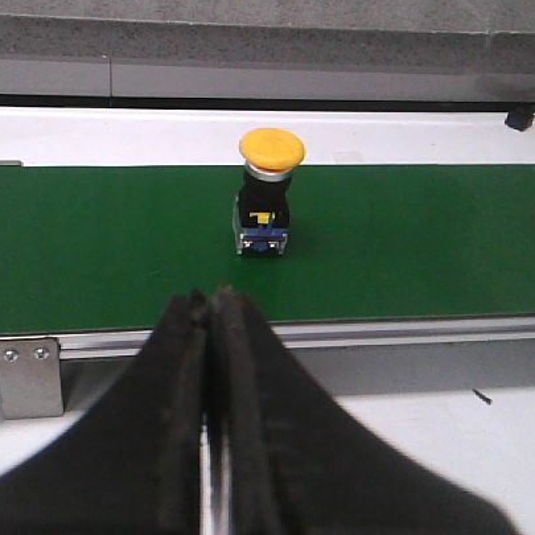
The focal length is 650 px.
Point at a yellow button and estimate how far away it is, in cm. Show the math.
Pixel: (270, 148)
Edges: (241, 149), (304, 149)
Size in pixels = 304 − 241 = 63 px
True size ≈ 3.6 cm
Depth = focal length × true size ÷ size in pixels = 650 × 3.6 ÷ 63 = 37.1 cm
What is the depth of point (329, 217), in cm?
43.8
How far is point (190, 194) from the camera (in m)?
0.45
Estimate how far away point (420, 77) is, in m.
0.68
